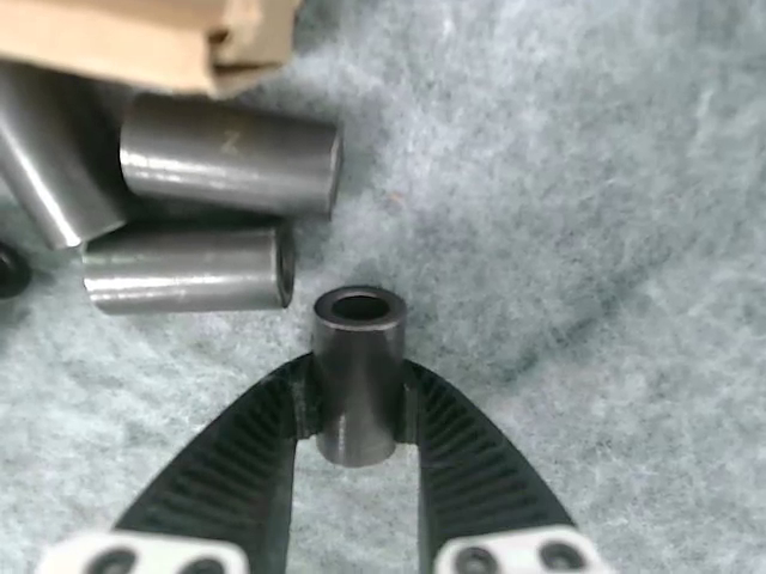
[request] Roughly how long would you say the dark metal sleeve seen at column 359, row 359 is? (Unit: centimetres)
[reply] 3.8 cm.
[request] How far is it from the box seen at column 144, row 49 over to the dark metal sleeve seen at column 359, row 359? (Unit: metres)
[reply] 0.062 m.
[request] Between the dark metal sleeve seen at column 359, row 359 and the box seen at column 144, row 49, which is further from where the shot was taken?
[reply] The dark metal sleeve.
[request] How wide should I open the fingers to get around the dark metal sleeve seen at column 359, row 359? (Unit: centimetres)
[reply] 1.8 cm.
